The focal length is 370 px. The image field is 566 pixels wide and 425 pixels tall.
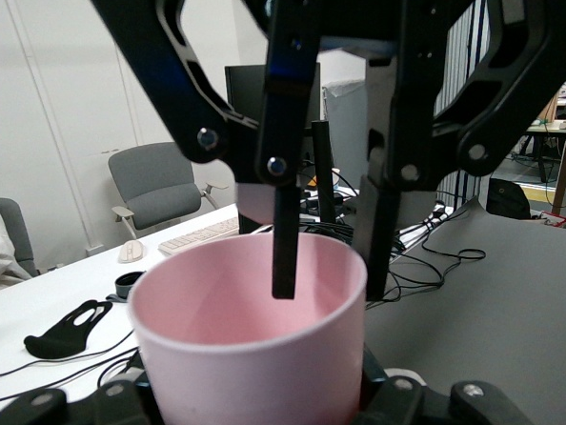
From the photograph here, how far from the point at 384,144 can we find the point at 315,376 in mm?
65

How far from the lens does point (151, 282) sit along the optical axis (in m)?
0.117

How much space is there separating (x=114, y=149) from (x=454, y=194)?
183.0 centimetres

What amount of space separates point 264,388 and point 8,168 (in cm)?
222.3

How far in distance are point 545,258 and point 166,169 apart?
189.3cm

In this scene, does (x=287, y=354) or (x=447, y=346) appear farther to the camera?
(x=447, y=346)

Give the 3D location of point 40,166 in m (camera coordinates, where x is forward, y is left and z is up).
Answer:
(1.924, 1.242, 0.236)

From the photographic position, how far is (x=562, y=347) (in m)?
0.565

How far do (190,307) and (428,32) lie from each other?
110 mm

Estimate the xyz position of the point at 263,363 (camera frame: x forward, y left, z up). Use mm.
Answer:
(75, 4, -31)

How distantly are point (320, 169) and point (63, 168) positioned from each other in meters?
1.664

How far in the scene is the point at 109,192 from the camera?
2.169 metres

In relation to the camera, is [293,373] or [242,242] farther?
[242,242]

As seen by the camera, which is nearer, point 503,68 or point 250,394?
point 250,394

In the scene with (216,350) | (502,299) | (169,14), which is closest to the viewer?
(216,350)

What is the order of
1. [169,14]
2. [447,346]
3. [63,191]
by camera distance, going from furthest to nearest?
1. [63,191]
2. [447,346]
3. [169,14]

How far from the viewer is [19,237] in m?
1.440

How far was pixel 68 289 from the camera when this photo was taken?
0.921 meters

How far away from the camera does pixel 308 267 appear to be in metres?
0.133

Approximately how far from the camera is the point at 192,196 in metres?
2.193

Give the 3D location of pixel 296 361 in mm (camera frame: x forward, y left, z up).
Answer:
(77, -3, -32)

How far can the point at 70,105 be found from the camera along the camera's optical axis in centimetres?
196.3

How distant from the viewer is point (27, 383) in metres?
0.624
